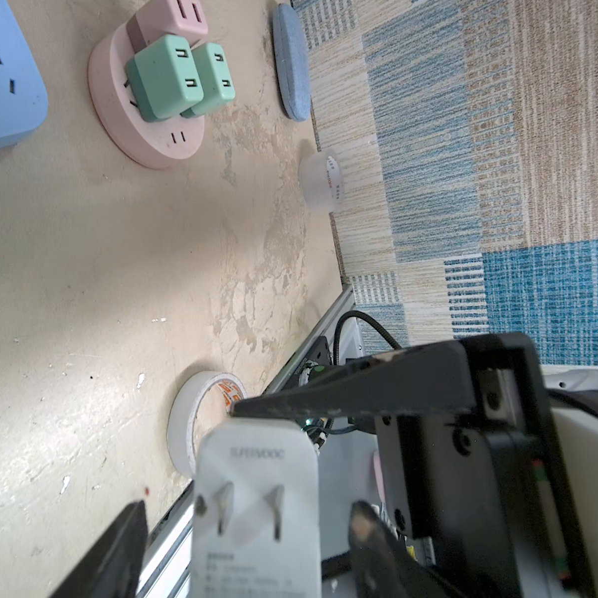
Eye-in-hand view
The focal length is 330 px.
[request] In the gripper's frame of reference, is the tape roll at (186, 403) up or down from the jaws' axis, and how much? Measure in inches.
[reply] 5.0 down
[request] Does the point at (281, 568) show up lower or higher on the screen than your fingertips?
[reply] Lower
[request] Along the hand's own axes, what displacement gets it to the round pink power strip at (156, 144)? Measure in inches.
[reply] 2.8 left, then 2.5 up, then 9.0 forward
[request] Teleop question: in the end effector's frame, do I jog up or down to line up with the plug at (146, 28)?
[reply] up
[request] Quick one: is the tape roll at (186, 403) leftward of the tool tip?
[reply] Yes
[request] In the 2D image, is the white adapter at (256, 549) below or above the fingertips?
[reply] Below
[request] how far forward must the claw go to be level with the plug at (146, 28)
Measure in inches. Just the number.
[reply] 9.3
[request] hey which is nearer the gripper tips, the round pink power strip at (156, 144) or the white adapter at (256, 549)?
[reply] white adapter
